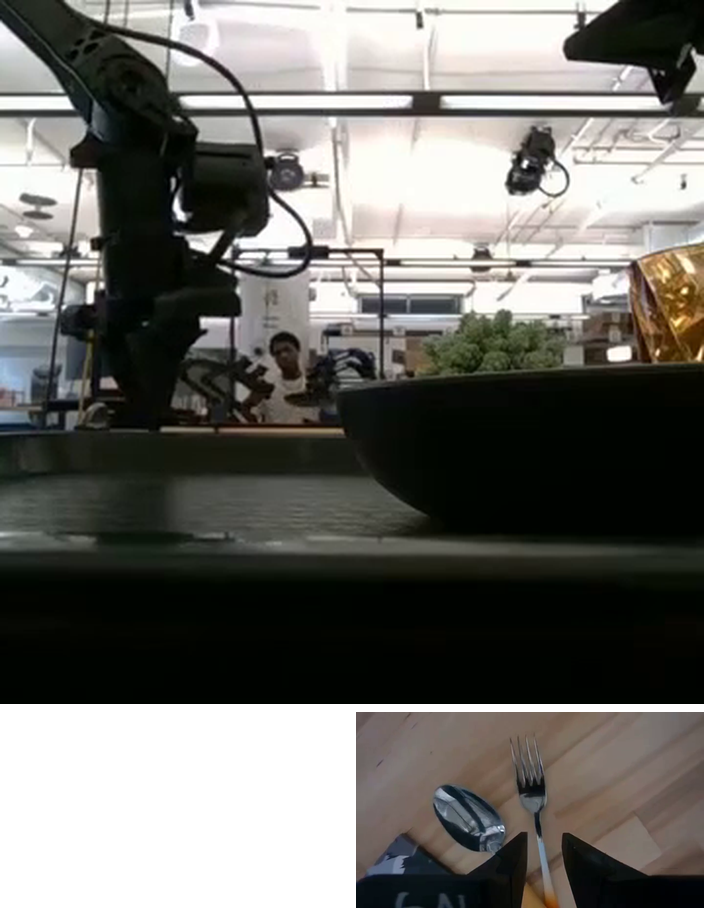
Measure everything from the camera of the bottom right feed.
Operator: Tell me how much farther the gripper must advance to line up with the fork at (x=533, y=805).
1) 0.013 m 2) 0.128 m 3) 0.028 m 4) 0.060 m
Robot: 3
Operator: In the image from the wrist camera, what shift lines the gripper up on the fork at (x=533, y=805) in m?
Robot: left by 0.009 m, up by 0.015 m
